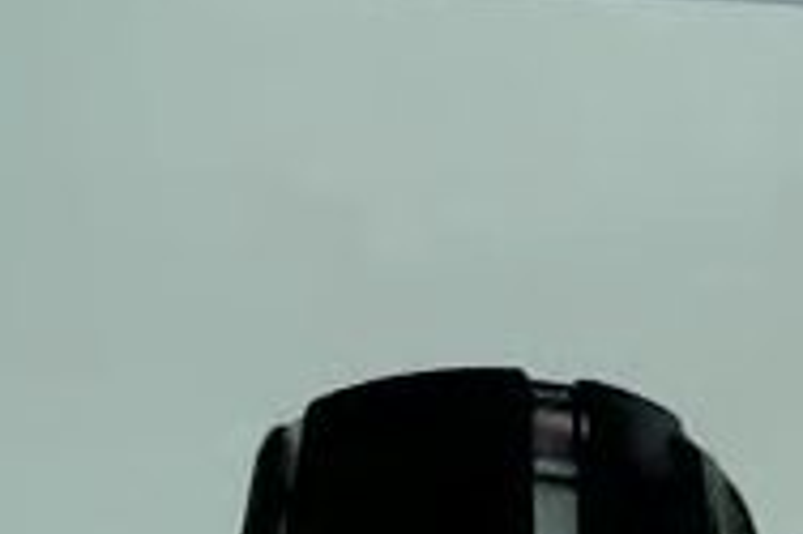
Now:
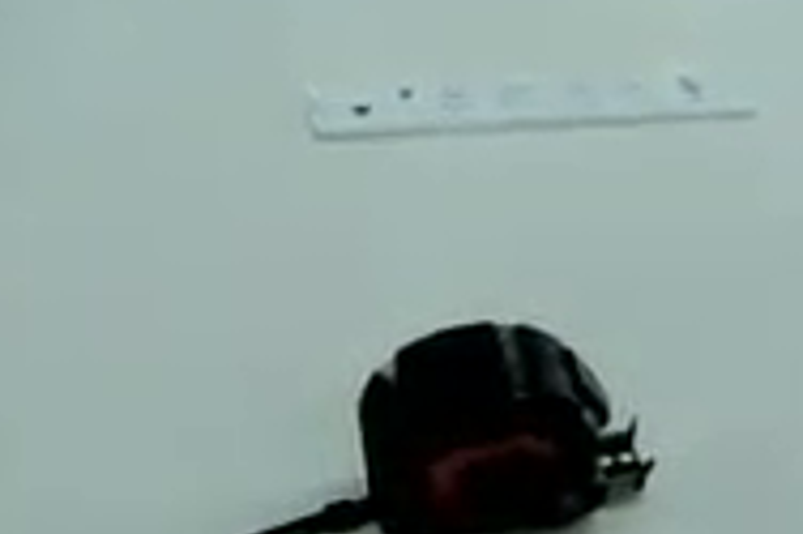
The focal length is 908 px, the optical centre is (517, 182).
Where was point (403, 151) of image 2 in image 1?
[505, 8]
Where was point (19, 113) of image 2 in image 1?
out of view
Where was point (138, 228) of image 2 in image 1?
[84, 90]
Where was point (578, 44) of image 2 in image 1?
out of view
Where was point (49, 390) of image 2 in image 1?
out of view
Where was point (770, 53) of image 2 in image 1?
out of view
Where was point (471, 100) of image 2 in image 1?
out of view
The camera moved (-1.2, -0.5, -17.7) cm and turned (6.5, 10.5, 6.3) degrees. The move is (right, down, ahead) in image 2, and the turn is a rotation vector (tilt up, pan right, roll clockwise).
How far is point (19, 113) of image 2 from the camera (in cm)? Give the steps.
Match in image 1: out of view, so can't triangulate
Depth by eye ≈ 51.2 cm
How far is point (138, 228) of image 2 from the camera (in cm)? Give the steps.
Match in image 1: (84, 90)
Lens distortion: too large to triangulate
Depth by eye ≈ 44.6 cm
